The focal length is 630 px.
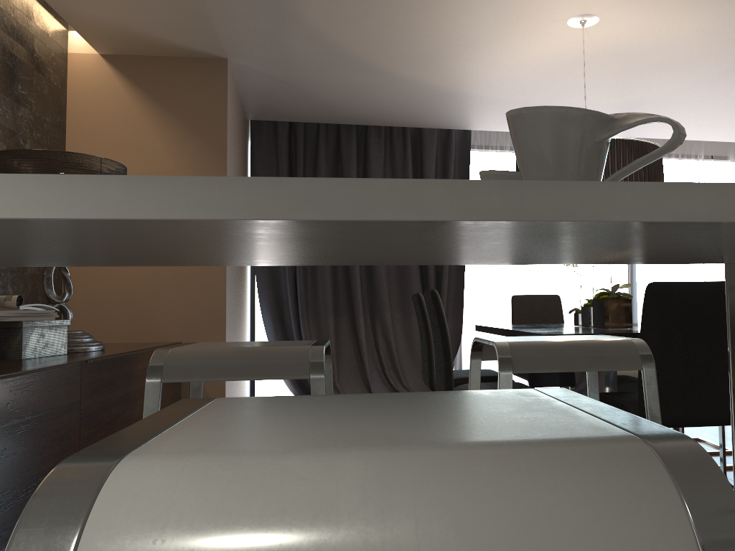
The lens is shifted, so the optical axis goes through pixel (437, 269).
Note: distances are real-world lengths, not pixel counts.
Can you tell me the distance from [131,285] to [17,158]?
121 centimetres

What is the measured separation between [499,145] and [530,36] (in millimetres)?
2484

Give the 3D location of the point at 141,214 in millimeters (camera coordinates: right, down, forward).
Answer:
(-270, -50, 577)

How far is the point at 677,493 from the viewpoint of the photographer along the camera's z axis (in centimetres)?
32

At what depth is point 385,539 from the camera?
0.29 m

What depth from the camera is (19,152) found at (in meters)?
2.86

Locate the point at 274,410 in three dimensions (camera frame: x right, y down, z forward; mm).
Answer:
(-122, 106, 473)

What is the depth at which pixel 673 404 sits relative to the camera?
2421 millimetres

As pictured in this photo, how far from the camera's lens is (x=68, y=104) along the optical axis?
3.93 m

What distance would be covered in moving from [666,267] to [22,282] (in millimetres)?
5671

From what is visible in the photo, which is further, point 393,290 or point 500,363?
point 393,290

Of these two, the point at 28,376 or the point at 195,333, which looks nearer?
the point at 28,376

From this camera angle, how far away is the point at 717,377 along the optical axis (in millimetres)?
2448

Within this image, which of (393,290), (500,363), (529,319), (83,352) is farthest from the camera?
(393,290)

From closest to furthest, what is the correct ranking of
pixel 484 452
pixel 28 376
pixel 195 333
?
pixel 484 452 → pixel 28 376 → pixel 195 333

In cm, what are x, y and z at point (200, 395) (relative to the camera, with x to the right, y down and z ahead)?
(-59, 31, 157)

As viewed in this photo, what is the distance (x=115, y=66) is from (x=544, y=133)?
159 inches

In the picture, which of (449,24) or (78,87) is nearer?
(449,24)

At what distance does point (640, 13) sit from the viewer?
3.51m

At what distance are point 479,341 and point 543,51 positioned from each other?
298cm

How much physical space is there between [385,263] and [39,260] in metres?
0.56

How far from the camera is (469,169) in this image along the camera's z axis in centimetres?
599

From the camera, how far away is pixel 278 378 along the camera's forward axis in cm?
126
